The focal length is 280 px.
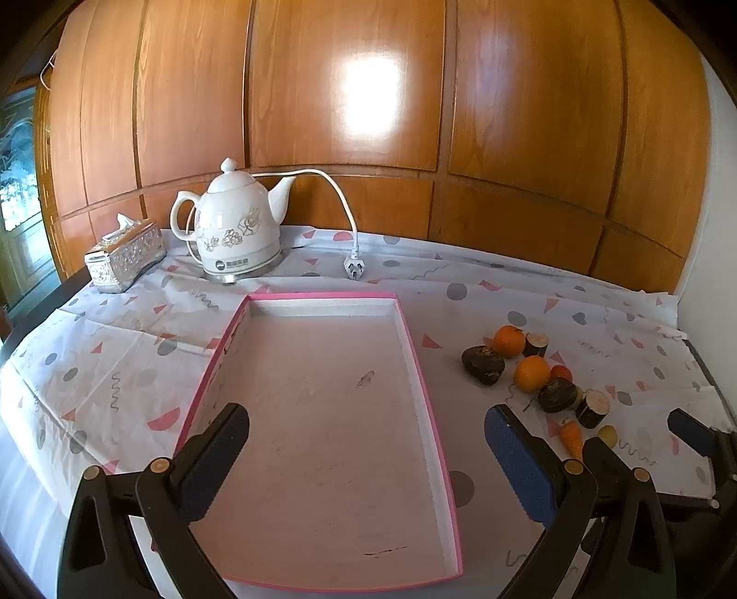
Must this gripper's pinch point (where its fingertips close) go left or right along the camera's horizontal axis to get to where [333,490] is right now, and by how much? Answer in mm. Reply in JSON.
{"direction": "left", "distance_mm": 23}

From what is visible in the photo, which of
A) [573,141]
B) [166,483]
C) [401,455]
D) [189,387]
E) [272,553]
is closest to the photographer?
[166,483]

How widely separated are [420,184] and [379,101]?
17.7cm

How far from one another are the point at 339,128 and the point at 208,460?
0.528 meters

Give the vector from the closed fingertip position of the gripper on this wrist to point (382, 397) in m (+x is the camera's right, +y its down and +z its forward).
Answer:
(0.015, 0.034, 0.116)

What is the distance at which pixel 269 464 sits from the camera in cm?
18.5

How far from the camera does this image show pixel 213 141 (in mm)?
454

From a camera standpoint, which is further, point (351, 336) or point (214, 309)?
point (214, 309)

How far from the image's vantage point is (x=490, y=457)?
19.8 cm

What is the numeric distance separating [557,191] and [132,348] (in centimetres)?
75.1

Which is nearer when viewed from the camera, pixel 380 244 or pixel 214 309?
pixel 214 309

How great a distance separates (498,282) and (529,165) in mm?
239

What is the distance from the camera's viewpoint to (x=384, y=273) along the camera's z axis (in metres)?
0.451

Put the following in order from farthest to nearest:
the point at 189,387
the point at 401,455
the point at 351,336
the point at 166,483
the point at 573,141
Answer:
1. the point at 573,141
2. the point at 351,336
3. the point at 189,387
4. the point at 401,455
5. the point at 166,483

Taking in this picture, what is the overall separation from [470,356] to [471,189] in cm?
34.6

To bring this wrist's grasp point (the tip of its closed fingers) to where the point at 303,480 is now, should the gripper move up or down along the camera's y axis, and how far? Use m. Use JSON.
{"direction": "down", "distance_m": 0.081}

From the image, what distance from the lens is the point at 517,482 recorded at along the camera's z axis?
7.3cm

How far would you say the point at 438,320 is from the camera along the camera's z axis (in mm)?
353

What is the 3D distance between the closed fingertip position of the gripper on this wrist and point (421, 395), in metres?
0.103

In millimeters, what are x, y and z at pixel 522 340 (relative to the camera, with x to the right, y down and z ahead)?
(182, 23, 294)

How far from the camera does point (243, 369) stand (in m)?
0.263

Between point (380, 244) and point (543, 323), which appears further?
point (380, 244)

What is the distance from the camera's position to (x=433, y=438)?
183 mm

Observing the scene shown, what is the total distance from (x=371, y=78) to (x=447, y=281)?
0.389m

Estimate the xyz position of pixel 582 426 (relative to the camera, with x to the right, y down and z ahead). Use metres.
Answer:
(0.232, 0.113, 0.220)

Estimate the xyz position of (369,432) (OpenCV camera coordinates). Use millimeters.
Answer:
(3, 90, 216)

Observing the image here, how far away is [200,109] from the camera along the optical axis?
0.408m
